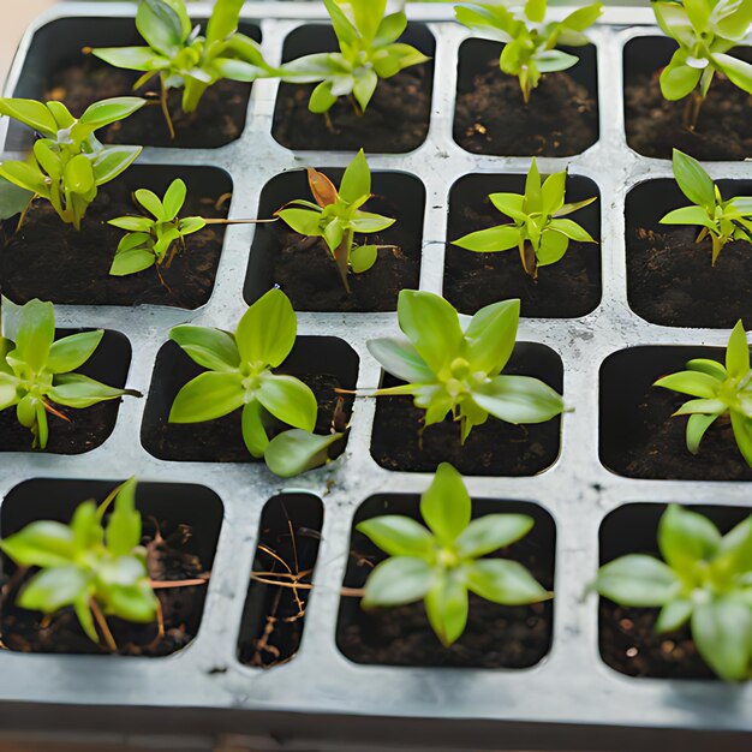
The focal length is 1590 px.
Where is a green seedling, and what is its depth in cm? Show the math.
Location: (448, 559)
Endpoints: (357, 527), (551, 595)
Apparent size = √((551 - 357)² + (595 - 527)²) = 206 px
Actual size ≈ 4.3 cm
Distance from the camera = focal length · actual size / apparent size = 1590 · 4.3 / 206 = 33.2 cm
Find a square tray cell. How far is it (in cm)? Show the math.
Location: (485, 616)
Endpoints: (339, 612), (550, 588)
Apparent size = √((550 - 339)² + (612 - 588)²) = 212 px
Actual size ≈ 4.8 cm
Distance from the camera = focal length · actual size / apparent size = 1590 · 4.8 / 212 = 36.0 cm
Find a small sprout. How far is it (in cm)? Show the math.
Location: (461, 364)
Endpoints: (370, 340), (555, 415)
Apparent size = √((555 - 370)² + (415 - 340)²) = 200 px
Actual size ≈ 4.5 cm
Distance from the camera = focal length · actual size / apparent size = 1590 · 4.5 / 200 = 35.8 cm
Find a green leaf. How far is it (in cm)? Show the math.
Location: (446, 505)
Endpoints: (446, 463), (447, 544)
Apparent size = √((447 - 446)² + (544 - 463)²) = 81 px
Actual size ≈ 1.8 cm
Distance from the camera = focal length · actual size / apparent size = 1590 · 1.8 / 81 = 35.3 cm
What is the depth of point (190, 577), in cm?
37.1
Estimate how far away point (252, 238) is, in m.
0.410
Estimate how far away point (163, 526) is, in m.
0.380
